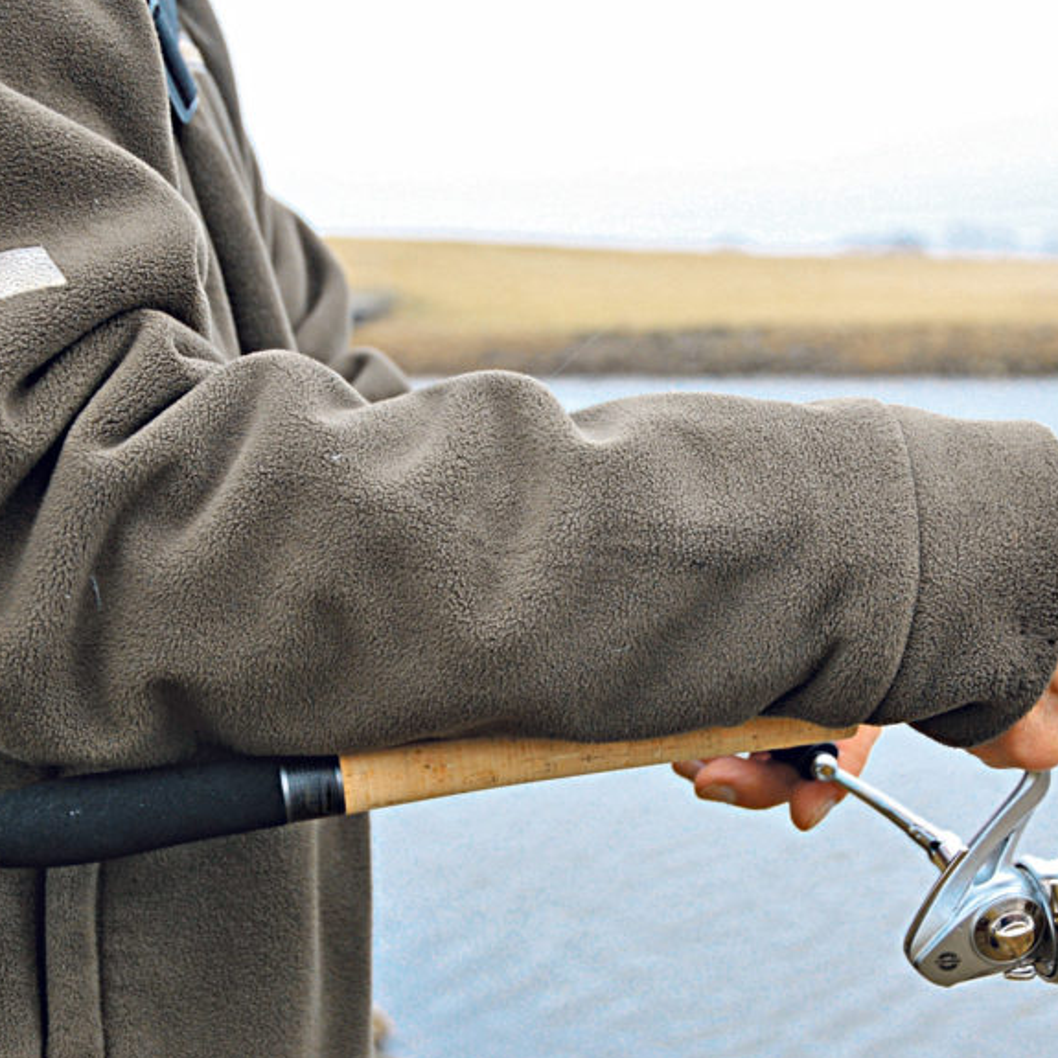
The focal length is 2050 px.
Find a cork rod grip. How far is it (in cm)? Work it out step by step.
Location: (543, 760)
Opposite edges: (348, 781), (852, 731)
Size in pixels = √((852 - 348)² + (781 - 731)²) = 506 px
Real size ≈ 17.5 cm
Distance from the camera = focal length × real size / size in pixels = 2050 × 17.5 / 506 = 70.9 cm
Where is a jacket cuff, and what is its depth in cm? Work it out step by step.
Location: (985, 576)
Opposite edges: (970, 742), (1000, 425)
Size in pixels = √((1000 - 970)² + (742 - 425)²) = 318 px
Real size ≈ 10.5 cm
Distance from the camera = focal length × real size / size in pixels = 2050 × 10.5 / 318 = 67.7 cm
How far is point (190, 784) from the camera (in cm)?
66.8
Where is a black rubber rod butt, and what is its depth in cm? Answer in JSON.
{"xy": [148, 808], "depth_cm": 66.4}
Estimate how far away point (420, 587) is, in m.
0.644
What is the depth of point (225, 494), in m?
0.641
